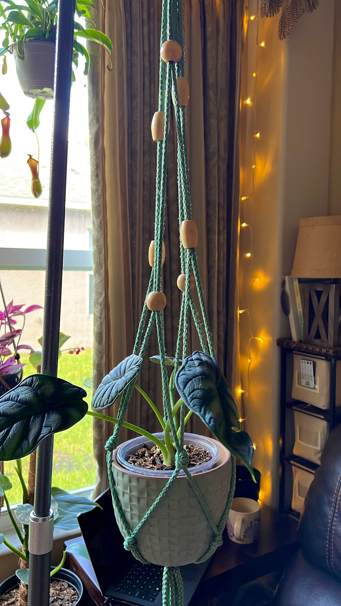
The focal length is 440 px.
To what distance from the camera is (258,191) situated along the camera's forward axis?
79.2 inches

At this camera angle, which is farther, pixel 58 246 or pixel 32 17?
pixel 32 17

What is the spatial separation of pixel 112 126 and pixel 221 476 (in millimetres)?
1413

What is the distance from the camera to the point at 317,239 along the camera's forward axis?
169 centimetres

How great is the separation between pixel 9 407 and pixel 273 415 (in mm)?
1730

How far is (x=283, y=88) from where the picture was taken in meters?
1.85

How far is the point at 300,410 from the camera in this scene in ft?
6.06

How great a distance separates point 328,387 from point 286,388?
10.1 inches

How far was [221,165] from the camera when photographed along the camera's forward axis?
1892 mm

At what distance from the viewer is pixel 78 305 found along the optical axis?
184 centimetres

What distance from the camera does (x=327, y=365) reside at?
1.72 m

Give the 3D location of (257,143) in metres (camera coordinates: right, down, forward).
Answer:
(0.40, -0.74, 2.01)

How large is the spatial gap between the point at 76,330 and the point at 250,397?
892 millimetres

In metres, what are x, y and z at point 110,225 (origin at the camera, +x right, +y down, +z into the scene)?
(-0.23, -0.29, 1.63)

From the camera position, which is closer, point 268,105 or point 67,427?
point 67,427

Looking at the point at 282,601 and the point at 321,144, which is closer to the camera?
the point at 282,601

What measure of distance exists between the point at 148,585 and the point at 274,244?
137cm

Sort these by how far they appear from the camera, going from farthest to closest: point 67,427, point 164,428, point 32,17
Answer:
1. point 32,17
2. point 164,428
3. point 67,427

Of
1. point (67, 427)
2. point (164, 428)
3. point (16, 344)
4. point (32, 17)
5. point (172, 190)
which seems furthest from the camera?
point (172, 190)

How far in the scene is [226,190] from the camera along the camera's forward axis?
1955 millimetres

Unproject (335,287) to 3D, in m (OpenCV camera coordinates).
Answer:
(0.64, -0.06, 1.70)

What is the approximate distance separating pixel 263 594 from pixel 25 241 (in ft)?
5.05
